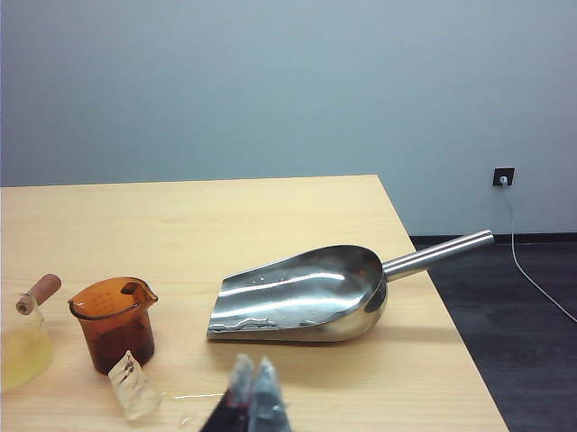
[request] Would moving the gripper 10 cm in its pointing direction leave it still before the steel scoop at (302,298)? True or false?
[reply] true
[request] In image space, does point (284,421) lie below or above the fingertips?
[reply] below
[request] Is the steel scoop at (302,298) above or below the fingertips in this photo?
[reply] above
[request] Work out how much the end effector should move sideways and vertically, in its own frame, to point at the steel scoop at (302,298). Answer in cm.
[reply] 1.2 cm right, then 19.0 cm down
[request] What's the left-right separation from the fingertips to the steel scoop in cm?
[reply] 1.2 cm right
